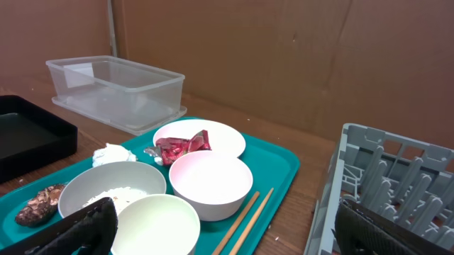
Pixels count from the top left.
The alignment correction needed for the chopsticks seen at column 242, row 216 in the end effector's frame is 2.3 cm to the right and 17.7 cm down.
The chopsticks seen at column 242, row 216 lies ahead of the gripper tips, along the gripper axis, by 16.9 cm.
